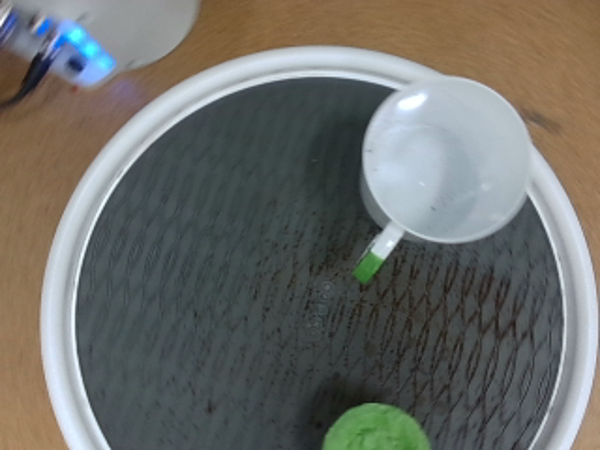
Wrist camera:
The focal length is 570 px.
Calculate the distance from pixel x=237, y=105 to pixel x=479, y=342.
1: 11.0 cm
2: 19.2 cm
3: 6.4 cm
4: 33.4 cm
2: 19.2 cm
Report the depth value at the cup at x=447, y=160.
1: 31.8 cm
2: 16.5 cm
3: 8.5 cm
1: 31.8 cm
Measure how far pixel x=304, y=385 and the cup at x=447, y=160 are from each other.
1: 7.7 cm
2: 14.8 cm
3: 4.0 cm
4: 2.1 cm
2: 14.8 cm
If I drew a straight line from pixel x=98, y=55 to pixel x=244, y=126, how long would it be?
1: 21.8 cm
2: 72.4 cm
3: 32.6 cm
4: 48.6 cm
1: 21.8 cm
